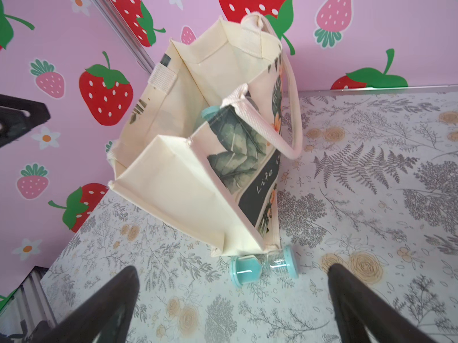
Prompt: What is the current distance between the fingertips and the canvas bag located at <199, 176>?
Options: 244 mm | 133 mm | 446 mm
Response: 133 mm

